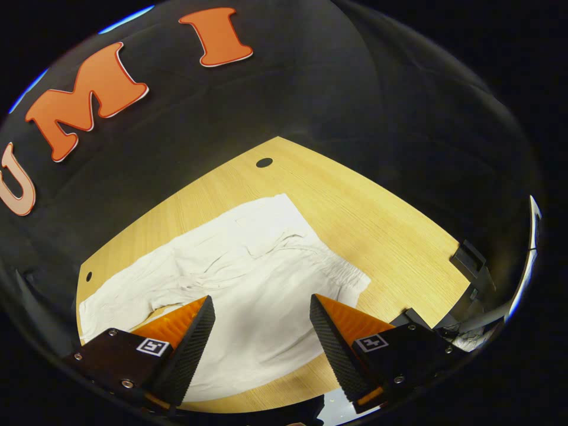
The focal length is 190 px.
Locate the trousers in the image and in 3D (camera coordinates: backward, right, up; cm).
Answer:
[262,272], at (-30.0, -3.4, -11.2)

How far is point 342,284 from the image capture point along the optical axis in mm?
255

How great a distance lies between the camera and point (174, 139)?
1.492 feet

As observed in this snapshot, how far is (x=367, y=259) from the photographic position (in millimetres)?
290

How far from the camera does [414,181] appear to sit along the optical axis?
71.0 centimetres

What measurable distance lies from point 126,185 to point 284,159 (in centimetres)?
51.2

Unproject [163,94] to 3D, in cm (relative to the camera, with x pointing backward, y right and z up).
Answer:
(-33.0, -29.9, 36.4)

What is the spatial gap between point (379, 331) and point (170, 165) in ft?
2.103

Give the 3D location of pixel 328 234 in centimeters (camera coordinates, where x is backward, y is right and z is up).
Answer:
(-34.3, 8.4, -4.5)

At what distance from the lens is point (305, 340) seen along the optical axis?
0.686 feet

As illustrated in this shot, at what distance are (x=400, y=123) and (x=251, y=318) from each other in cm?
82.0

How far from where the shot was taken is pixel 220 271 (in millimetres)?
323

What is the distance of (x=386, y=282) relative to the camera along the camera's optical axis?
253mm

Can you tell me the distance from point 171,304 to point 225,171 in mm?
471

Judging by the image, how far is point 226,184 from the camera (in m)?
0.532

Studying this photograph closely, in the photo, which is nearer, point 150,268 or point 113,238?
point 150,268

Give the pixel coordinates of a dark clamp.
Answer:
(468, 261)

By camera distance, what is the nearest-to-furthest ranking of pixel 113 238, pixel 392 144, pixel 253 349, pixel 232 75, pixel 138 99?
pixel 253 349 < pixel 138 99 < pixel 232 75 < pixel 113 238 < pixel 392 144

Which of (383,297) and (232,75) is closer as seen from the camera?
(383,297)
